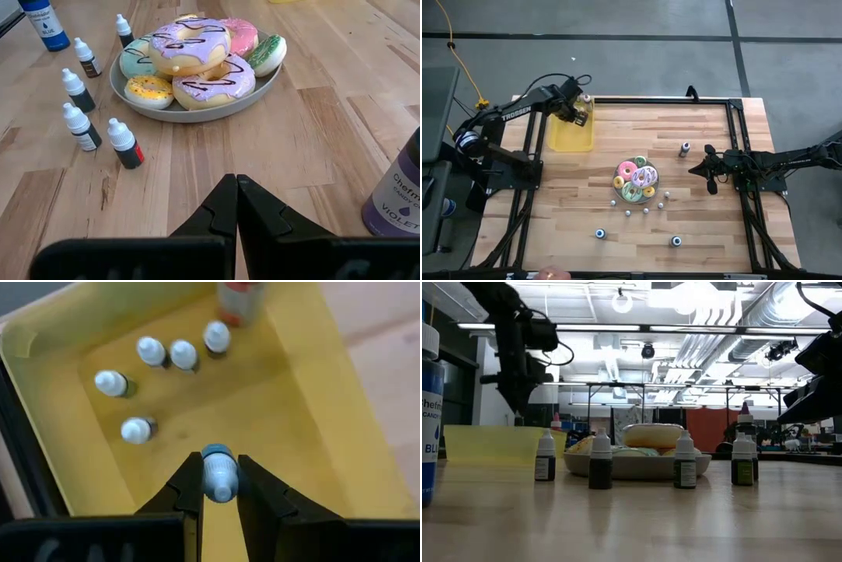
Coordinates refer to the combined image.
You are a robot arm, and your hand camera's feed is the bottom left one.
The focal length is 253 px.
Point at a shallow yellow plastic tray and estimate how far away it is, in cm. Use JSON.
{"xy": [318, 422], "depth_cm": 20.3}
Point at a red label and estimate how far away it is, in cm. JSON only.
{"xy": [233, 318], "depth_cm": 19.2}
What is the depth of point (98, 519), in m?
0.035
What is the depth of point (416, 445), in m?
0.197
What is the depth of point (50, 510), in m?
0.201
